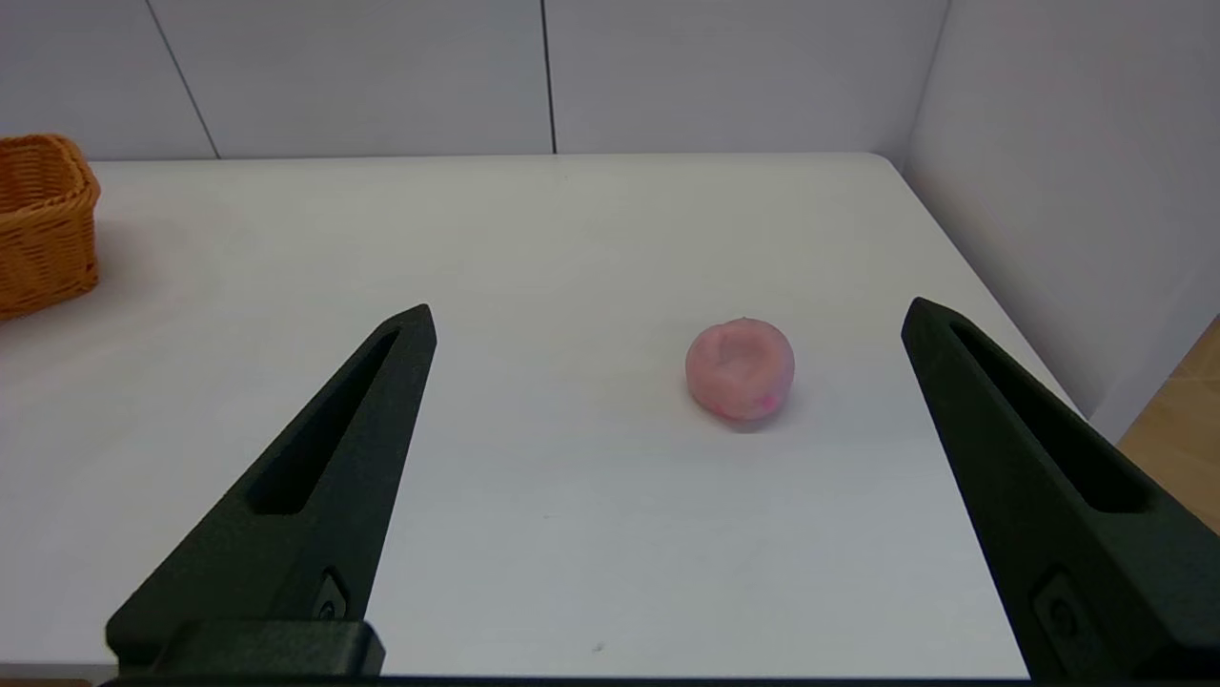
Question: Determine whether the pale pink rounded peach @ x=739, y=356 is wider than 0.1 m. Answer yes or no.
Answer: No

